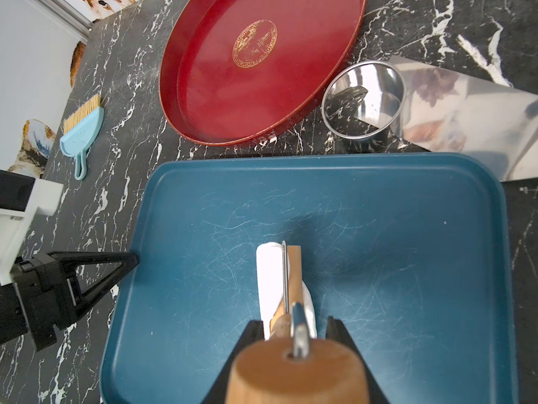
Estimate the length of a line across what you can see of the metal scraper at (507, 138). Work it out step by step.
Physical size ≈ 7.1 cm
Edge pixels: (497, 177), (520, 90)
Size in the image = √((520 - 497)² + (177 - 90)²) = 90 px
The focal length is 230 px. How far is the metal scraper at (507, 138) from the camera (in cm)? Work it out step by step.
Distance = focal length · physical size / size in the image = 230 · 7.1 / 90 = 18.1 cm
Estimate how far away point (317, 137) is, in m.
0.251
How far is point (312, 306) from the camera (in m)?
0.198
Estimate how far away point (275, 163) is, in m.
0.257
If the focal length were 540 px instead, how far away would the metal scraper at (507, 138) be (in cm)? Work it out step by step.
Distance = focal length · physical size / size in the image = 540 · 7.1 / 90 = 42.6 cm
